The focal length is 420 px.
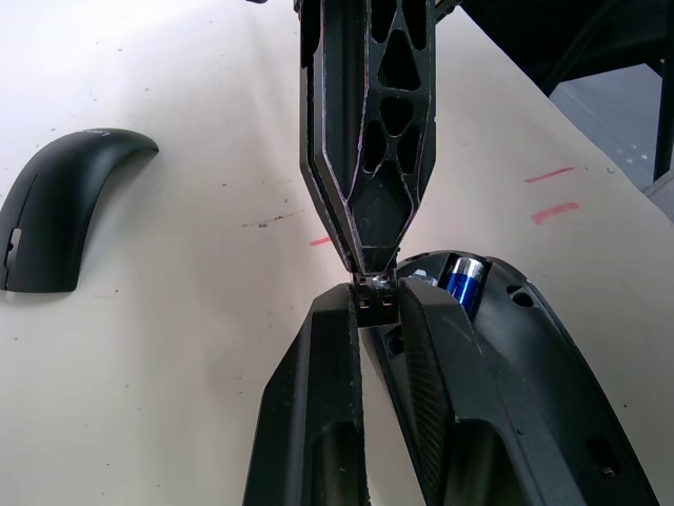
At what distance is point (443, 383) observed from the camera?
6.4 cm

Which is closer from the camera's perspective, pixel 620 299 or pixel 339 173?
pixel 339 173

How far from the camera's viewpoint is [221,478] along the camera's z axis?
0.133 m

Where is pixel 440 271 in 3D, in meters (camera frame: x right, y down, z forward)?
(0.037, 0.005, 0.150)

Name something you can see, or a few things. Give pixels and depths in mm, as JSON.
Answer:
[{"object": "mouse cover", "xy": [59, 206], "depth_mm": 191}, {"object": "battery", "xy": [461, 278], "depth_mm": 143}, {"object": "receiver", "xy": [371, 285], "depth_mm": 103}]

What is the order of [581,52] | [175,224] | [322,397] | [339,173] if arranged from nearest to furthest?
[322,397] → [339,173] → [175,224] → [581,52]

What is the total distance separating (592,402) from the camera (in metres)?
0.115

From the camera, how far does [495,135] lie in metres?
0.210

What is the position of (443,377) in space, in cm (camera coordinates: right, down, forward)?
(1.6, 1.9, 6.4)

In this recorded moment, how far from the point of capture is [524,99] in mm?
224

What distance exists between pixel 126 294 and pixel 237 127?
0.116 meters

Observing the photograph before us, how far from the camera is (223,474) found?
134 mm

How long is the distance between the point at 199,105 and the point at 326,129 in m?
0.203

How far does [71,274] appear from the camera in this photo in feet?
0.623

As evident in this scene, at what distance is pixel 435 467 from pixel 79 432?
14.3cm

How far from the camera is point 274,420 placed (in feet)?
0.206

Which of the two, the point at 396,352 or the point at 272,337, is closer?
the point at 396,352

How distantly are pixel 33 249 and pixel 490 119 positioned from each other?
23.1 centimetres
